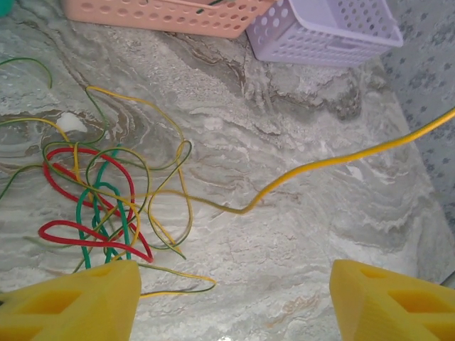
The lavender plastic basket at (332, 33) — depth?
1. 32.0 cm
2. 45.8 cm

1

